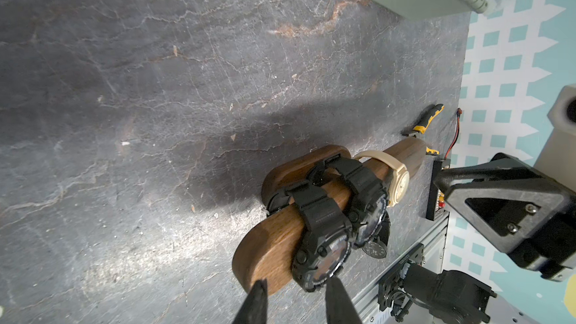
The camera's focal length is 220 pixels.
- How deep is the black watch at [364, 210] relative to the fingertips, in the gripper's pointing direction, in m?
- 0.074 meters
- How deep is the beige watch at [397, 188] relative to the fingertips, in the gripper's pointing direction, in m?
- 0.121 meters
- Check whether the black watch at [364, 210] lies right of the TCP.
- yes
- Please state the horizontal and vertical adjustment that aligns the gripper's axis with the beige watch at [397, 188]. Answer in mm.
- 99 millimeters right; 27 millimeters down
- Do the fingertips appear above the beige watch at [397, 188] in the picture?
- no
